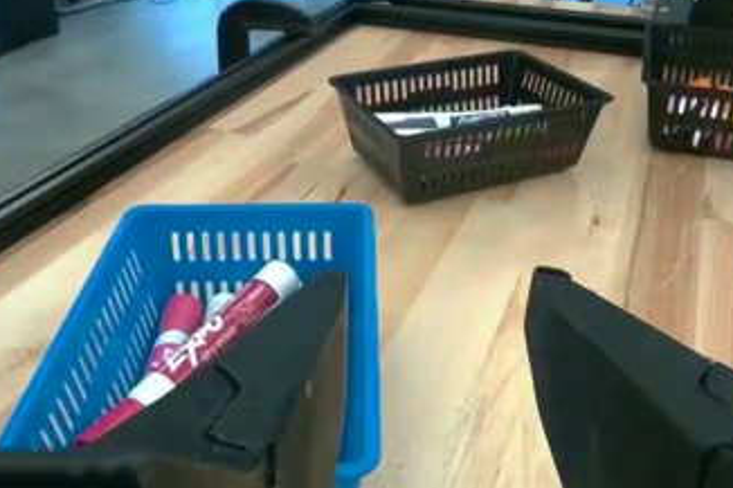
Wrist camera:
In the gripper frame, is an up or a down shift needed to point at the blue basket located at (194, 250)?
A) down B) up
A
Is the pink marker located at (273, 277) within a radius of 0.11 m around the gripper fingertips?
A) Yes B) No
B
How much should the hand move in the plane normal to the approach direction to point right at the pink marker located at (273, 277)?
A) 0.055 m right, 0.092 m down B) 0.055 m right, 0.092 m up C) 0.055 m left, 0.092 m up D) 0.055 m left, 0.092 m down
D
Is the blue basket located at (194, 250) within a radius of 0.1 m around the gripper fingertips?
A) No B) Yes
A
